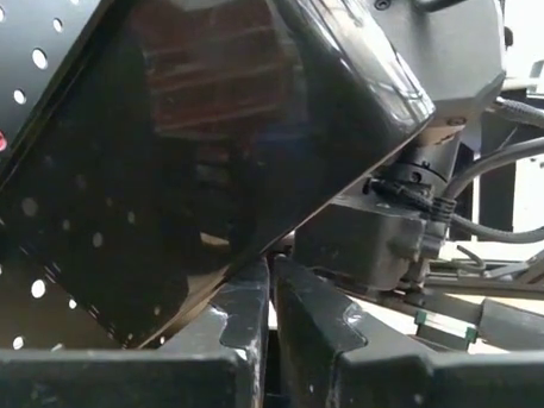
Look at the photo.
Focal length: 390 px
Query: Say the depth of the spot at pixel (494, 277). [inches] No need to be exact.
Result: 20 inches or so.
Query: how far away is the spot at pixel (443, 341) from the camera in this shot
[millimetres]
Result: About 205 millimetres from the camera.
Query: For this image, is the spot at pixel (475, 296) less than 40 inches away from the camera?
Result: Yes
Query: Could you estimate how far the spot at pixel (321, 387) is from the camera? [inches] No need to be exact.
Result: 3 inches, roughly.
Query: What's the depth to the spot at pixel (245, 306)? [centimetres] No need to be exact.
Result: Somewhere near 7 centimetres.
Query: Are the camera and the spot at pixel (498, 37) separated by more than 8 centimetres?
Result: Yes
